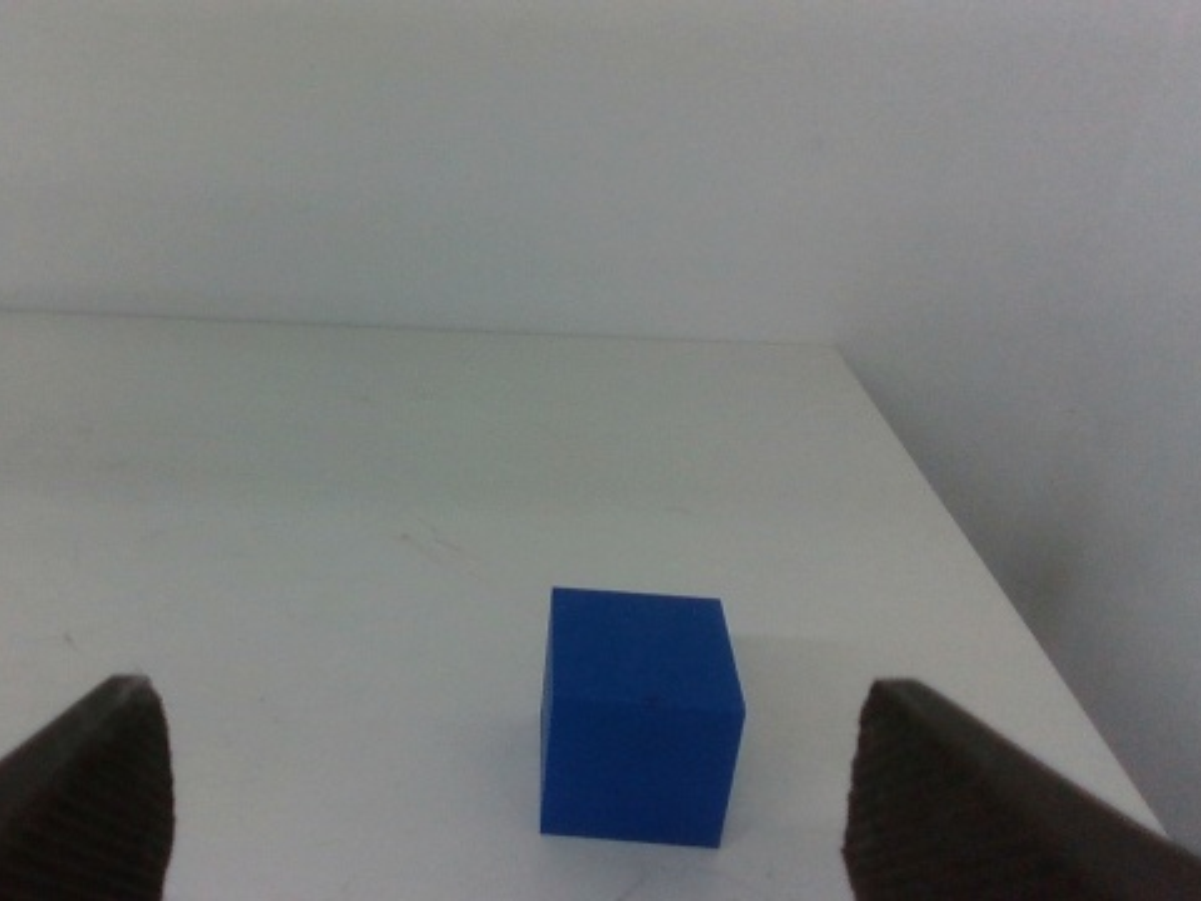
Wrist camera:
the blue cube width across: 5 cm
